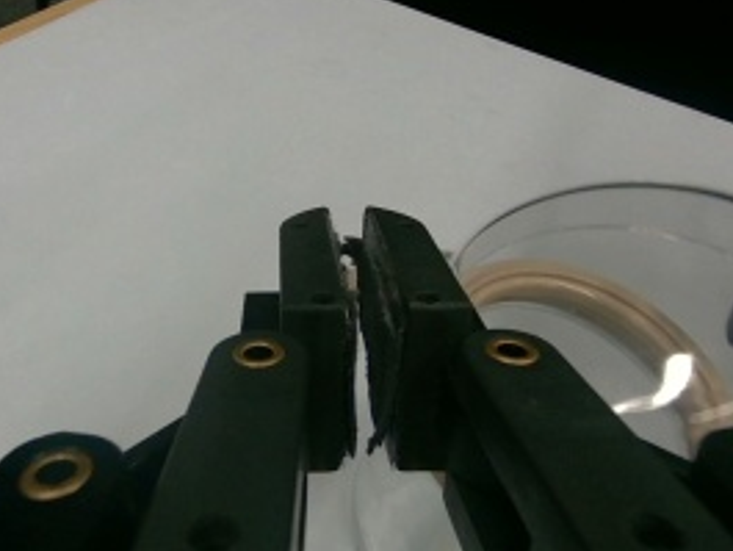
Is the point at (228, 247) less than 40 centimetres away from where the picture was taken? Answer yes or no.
Yes.

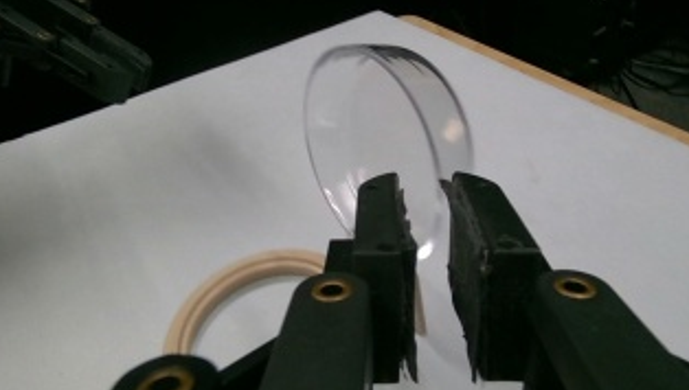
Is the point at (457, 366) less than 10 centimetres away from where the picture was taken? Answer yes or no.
No.

